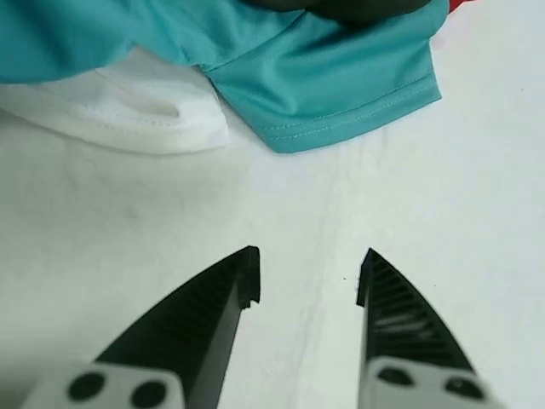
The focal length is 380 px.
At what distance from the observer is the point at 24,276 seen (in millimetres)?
170

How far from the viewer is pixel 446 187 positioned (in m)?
0.227

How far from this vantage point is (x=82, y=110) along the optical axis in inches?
6.86

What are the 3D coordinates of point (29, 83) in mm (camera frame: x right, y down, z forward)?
(-102, -49, 155)

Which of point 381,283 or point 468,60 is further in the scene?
point 468,60

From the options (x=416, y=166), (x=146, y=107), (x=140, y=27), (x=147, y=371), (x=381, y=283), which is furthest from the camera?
(x=416, y=166)

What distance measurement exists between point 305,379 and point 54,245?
137 mm

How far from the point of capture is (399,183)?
0.721 feet

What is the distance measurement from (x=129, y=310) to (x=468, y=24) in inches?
9.97

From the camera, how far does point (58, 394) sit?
69 millimetres

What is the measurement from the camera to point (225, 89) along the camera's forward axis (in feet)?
0.608

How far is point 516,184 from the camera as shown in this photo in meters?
0.240

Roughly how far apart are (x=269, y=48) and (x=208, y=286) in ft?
0.409

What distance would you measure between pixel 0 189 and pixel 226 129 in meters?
0.104

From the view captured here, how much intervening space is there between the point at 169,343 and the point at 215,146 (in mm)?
124

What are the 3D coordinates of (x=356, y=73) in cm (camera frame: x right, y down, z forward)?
(4.0, -7.0, 20.7)

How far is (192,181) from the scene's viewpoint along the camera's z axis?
19.1 cm

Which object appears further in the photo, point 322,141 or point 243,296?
point 322,141

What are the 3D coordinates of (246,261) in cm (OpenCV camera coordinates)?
(-1.1, 1.8, 12.1)

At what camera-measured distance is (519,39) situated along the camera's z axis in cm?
24.7

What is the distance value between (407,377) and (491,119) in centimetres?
21.1

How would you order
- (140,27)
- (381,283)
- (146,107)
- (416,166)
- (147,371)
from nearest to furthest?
(147,371), (381,283), (140,27), (146,107), (416,166)

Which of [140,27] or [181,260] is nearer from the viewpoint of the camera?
[140,27]
